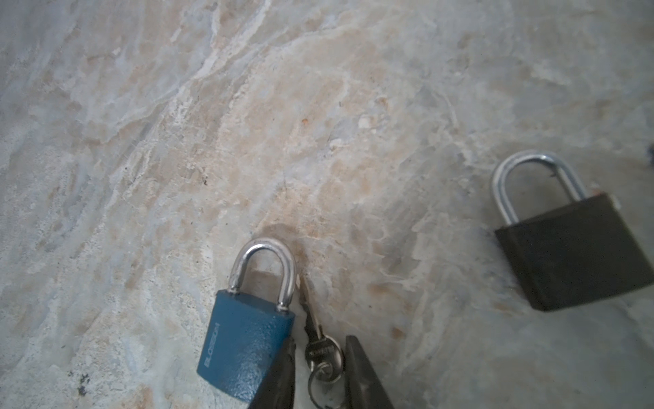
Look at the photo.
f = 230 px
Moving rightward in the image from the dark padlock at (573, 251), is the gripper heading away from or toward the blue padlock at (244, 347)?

away from

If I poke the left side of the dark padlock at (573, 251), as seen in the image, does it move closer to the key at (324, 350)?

no

